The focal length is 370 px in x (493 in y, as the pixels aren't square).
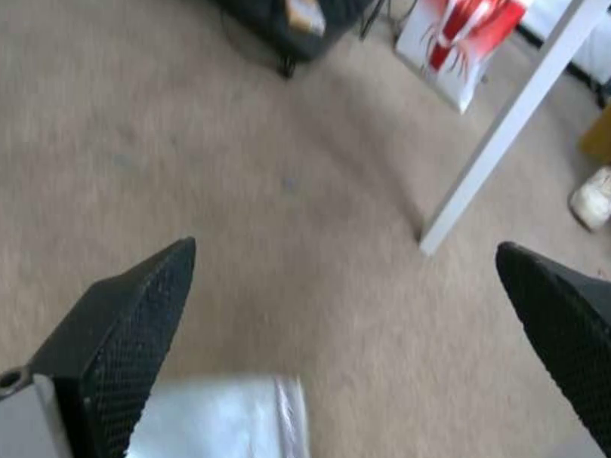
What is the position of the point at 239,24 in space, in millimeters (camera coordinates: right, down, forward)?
(-168, -391, 936)

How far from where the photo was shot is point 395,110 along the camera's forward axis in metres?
1.039

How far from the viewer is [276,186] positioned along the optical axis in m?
0.679

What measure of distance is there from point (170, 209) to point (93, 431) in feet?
1.695

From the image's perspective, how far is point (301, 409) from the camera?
0.458m

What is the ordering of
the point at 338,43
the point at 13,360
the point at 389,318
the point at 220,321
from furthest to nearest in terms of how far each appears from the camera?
the point at 338,43
the point at 389,318
the point at 220,321
the point at 13,360

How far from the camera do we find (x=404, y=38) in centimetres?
124.5

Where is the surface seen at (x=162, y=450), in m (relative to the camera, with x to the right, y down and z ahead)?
(-0.148, 0.173, 0.380)

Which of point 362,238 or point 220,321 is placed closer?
point 220,321

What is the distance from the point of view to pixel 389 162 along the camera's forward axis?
87.8 cm

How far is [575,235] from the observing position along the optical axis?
3.524 ft

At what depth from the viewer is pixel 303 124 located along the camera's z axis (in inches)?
32.35

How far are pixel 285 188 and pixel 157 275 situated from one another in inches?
23.34

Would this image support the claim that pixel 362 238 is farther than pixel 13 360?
Yes

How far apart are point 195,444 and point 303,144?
509 mm

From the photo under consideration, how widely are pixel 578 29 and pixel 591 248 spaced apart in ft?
2.627

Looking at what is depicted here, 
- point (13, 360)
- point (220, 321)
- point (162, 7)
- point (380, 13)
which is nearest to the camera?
point (13, 360)

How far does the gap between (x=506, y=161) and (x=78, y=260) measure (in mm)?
1178

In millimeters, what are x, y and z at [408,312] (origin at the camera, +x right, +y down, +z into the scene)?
(178, 109, 623)

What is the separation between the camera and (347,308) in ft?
1.899

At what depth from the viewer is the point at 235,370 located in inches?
17.90

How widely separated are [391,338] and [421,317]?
84 mm

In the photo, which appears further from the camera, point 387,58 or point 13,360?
point 387,58
